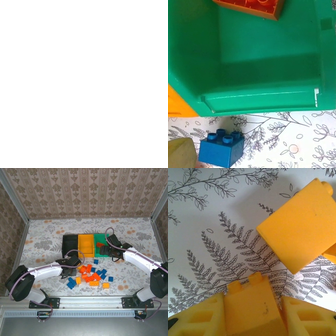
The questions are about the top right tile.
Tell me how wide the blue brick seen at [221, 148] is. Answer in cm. 4.2 cm
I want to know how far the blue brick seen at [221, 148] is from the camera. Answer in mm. 178 mm
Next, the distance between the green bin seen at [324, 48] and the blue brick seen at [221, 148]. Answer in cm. 12.8 cm
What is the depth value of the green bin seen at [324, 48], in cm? 11.7 cm
